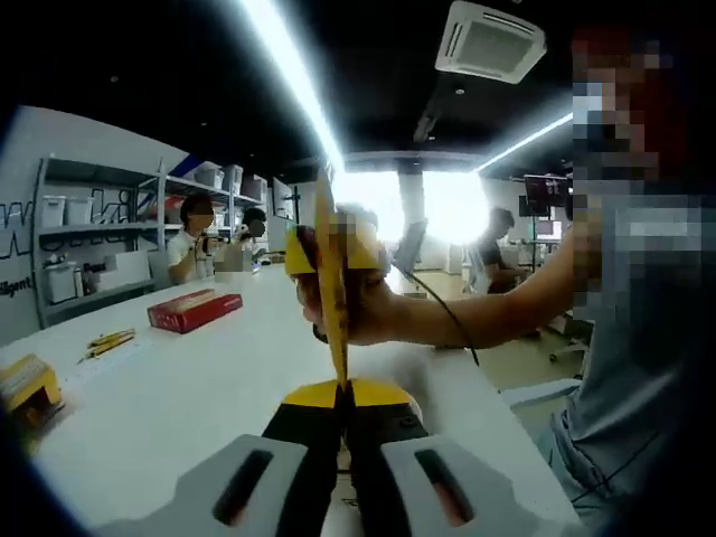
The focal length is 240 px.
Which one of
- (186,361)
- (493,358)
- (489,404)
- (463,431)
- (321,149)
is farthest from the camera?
(321,149)

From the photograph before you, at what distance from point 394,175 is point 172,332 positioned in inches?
207.66

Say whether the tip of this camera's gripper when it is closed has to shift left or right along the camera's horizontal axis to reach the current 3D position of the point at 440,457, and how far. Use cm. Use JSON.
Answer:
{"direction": "right", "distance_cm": 2.8}

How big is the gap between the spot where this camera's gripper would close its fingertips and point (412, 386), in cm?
16.2

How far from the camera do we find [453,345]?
31.8 centimetres

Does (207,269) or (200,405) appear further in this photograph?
(207,269)

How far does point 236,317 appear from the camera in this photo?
53.3 cm

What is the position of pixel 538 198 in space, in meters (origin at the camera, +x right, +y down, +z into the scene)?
(2.100, -0.830, 1.963)

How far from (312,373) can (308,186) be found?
532.2 centimetres

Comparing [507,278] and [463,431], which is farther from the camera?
[507,278]

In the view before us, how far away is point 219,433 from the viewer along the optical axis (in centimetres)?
16.0

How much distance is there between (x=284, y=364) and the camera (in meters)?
0.312

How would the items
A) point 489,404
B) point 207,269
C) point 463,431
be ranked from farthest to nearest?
point 207,269 > point 489,404 > point 463,431

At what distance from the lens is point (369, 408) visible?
8.3 cm

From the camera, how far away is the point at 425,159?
4812 mm

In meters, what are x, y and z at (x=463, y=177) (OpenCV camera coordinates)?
(2.608, -2.228, 4.817)

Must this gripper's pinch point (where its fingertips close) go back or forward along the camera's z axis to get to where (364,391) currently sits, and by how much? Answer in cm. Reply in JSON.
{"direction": "back", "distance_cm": 2.8}

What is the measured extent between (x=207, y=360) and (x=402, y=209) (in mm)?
5096

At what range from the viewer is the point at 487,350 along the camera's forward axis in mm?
1667

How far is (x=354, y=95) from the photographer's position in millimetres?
2589

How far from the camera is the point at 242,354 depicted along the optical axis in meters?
0.338

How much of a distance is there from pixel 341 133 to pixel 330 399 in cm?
451.7

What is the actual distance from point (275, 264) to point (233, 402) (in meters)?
1.801

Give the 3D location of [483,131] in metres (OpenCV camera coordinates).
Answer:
(2.379, -2.554, 3.250)

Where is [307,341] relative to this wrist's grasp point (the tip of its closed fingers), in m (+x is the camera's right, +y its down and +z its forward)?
(-0.077, 0.070, 0.267)

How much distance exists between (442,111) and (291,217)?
2.827 metres

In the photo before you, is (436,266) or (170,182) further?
(436,266)
